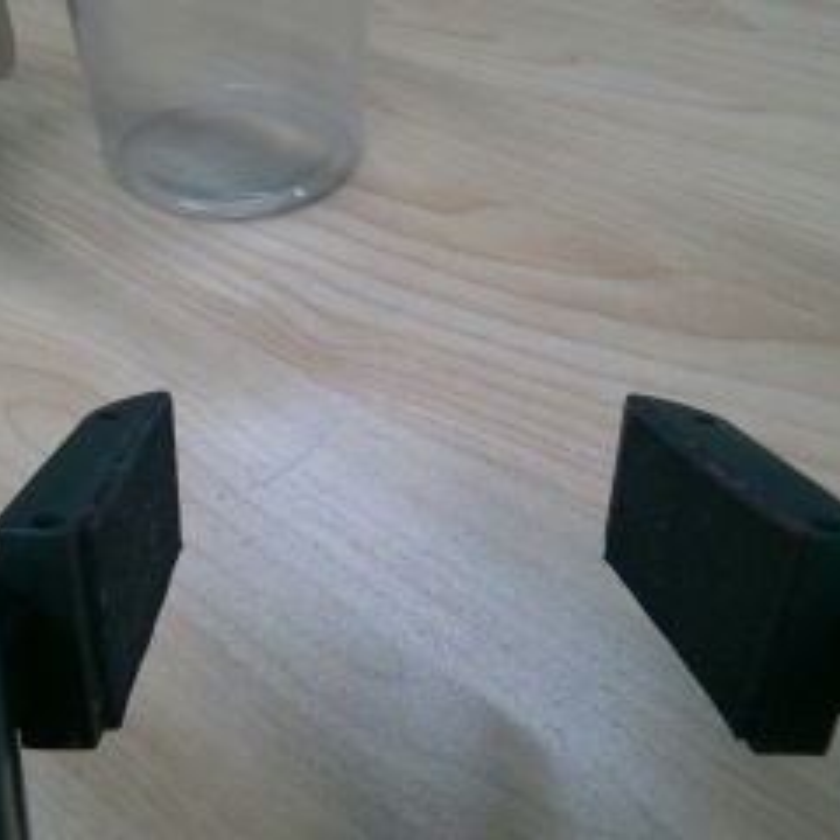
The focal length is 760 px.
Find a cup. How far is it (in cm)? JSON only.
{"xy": [225, 78], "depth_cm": 18.1}
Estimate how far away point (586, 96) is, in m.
0.256
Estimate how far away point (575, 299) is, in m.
0.190
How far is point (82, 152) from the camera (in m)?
0.237
